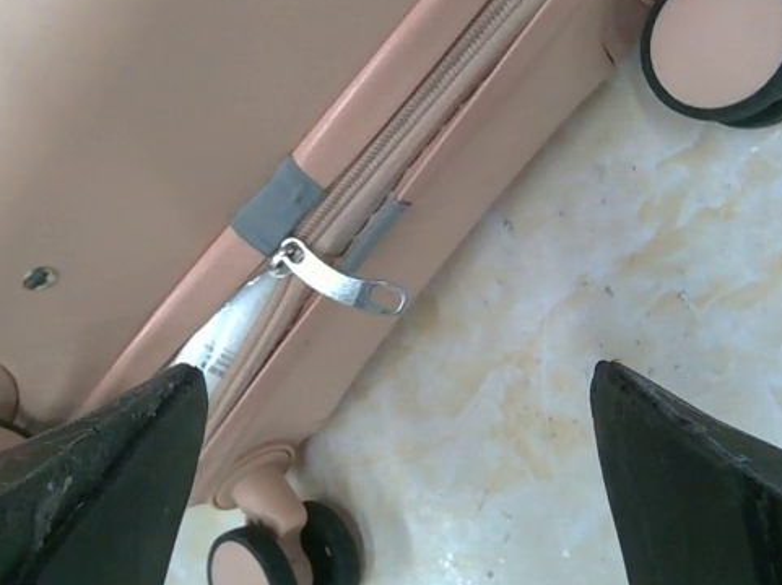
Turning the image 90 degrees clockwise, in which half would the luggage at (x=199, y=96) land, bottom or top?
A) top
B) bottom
A)
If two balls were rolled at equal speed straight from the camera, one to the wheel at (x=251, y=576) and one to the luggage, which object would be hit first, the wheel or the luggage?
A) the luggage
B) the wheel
A)
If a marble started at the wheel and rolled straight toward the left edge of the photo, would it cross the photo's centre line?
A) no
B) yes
A)
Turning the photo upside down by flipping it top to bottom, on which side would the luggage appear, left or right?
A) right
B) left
B)
